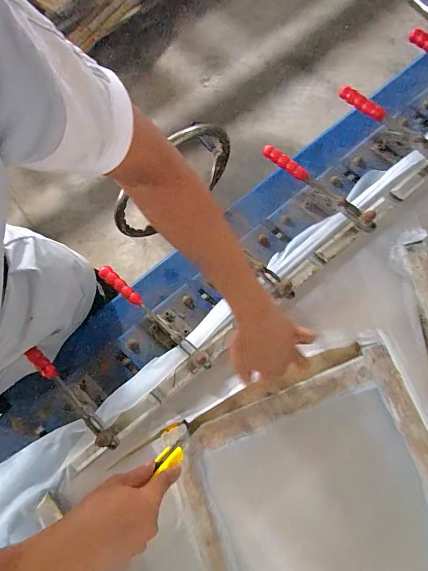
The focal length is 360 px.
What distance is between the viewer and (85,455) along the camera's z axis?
0.515 meters

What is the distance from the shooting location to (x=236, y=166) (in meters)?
1.430

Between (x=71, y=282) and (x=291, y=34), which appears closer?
(x=71, y=282)

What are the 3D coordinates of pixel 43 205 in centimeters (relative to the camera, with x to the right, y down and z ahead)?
(-66.4, -31.0, 138.3)

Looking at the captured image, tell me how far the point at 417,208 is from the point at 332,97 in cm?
104.2

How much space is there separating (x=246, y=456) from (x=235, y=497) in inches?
2.29

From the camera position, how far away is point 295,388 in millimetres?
534

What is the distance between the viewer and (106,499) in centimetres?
36.3

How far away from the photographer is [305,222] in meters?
0.595

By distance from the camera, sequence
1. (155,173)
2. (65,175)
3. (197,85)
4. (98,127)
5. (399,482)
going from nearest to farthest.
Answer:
(98,127), (155,173), (399,482), (65,175), (197,85)

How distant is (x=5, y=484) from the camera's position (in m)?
0.522

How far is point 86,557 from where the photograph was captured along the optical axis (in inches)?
12.98

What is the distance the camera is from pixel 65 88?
0.238 metres

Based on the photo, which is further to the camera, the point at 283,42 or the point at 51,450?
the point at 283,42

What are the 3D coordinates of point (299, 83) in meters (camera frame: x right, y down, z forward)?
(0.352, -0.835, 1.474)

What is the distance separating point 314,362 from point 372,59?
5.068ft

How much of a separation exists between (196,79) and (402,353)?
140.3cm

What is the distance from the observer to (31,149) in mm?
232

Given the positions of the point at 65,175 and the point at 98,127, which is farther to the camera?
the point at 65,175

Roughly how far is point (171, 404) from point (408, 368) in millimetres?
366

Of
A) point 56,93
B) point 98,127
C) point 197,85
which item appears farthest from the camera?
point 197,85

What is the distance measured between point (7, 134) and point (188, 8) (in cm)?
170.6

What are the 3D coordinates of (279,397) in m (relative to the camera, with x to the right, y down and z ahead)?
(0.098, 0.167, 0.532)
